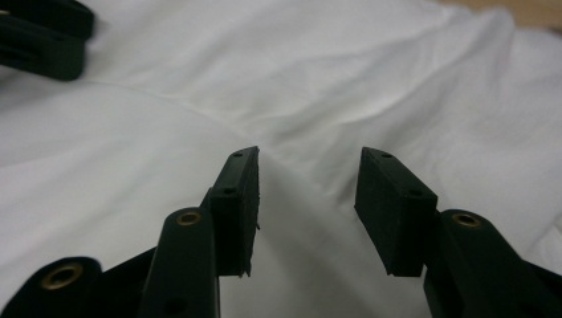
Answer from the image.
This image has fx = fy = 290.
distance camera to the cloth at (399, 86):
19.4 centimeters
depth to the spot at pixel (369, 19):
23.8 centimeters
the spot at pixel (49, 160) range from camera:
17.8 centimeters
the spot at pixel (150, 134) depth from viewpoint:
18.7 centimeters
measured depth of the spot at pixel (215, 153):
18.1 centimeters
